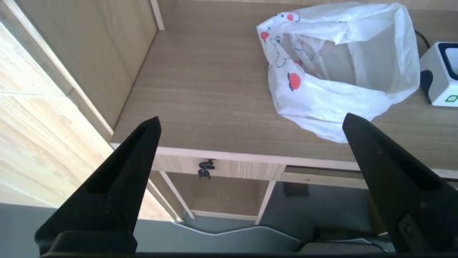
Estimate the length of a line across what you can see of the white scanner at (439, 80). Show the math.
True size ≈ 12.4 cm
Opposite edges: (439, 41), (439, 106)
Apparent size = 106 - 41 = 65 px
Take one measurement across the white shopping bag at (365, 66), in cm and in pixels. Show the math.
True size ≈ 26.8 cm
Opposite edges: (269, 86), (419, 56)
Apparent size = √((419 - 269)² + (86 - 56)²) = 153 px
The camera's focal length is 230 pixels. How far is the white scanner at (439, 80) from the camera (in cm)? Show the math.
Depth = focal length · true size / apparent size = 230 · 12.4 / 65 = 43.9 cm
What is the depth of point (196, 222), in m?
1.01
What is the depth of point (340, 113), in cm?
36.5
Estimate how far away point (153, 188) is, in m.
0.65
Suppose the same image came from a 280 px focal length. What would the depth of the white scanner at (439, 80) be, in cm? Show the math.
Depth = focal length · true size / apparent size = 280 · 12.4 / 65 = 53.4 cm
